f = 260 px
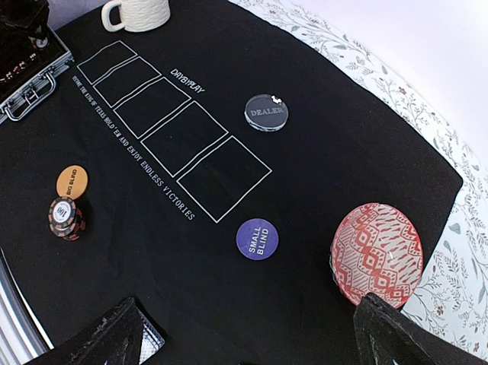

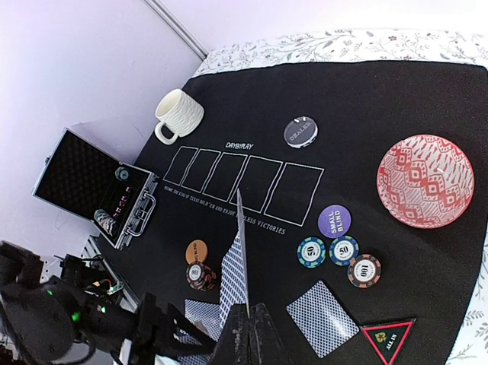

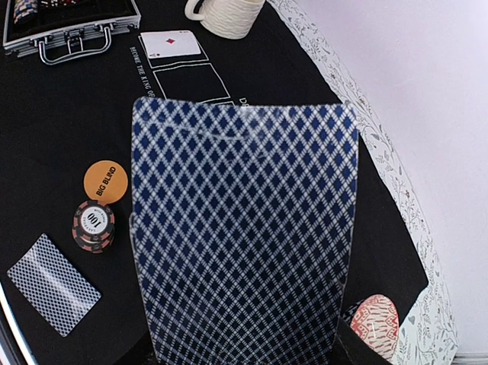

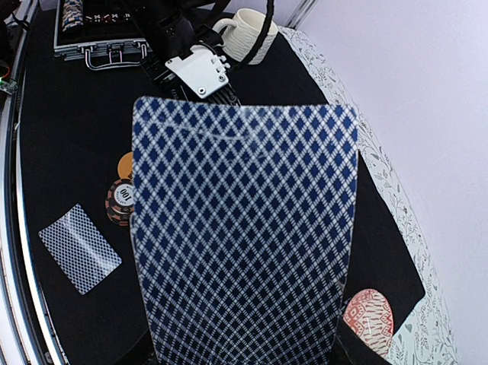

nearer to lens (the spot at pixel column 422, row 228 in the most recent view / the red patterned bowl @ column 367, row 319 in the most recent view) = the red patterned bowl @ column 367, row 319 in the most recent view
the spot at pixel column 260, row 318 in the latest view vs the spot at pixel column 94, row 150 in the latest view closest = the spot at pixel column 260, row 318 in the latest view
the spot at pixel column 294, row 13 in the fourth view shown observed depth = 27.6 inches
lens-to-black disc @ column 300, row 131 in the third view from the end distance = 17.1 inches
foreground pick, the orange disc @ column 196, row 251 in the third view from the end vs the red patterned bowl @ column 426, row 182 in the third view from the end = the red patterned bowl
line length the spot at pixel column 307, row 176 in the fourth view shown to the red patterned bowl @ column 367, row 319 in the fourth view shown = 15.2 inches
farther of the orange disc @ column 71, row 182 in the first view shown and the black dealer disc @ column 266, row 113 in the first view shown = the black dealer disc
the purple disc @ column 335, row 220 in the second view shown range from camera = 13.1 inches
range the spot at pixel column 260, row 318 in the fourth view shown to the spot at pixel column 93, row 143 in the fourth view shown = 12.3 inches
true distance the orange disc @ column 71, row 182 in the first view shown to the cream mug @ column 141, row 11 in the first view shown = 12.6 inches
